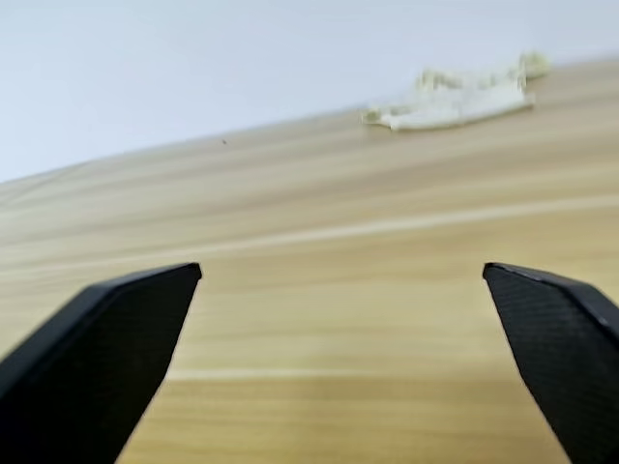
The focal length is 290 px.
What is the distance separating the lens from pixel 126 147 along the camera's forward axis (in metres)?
0.653

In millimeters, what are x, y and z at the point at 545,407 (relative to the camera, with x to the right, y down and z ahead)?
(55, 38, 70)

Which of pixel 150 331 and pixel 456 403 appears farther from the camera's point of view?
pixel 456 403

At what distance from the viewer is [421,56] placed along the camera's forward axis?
47.9 centimetres

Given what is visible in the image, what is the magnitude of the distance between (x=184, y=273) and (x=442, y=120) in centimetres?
39.8

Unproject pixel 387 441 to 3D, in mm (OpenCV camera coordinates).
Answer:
(28, 78, 119)

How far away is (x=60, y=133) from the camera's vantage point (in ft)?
2.111

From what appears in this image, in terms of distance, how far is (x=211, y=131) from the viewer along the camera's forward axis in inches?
24.02

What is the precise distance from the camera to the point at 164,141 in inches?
25.11

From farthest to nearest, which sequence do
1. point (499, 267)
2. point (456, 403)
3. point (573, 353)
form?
1. point (456, 403)
2. point (499, 267)
3. point (573, 353)

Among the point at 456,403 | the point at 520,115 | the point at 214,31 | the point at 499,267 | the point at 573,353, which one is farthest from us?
the point at 214,31

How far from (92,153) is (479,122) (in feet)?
2.552

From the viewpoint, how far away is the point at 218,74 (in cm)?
54.7

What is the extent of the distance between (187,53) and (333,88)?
272 millimetres

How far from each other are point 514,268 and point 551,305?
0.019 m

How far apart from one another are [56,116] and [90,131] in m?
0.073

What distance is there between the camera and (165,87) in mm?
572

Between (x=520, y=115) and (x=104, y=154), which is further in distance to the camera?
(x=104, y=154)

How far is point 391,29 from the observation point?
0.465m

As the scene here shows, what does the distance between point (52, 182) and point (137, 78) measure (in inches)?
11.09

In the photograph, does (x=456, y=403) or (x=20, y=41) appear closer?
(x=456, y=403)

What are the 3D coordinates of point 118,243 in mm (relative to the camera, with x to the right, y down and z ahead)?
(-203, -5, 300)

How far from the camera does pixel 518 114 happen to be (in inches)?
13.99
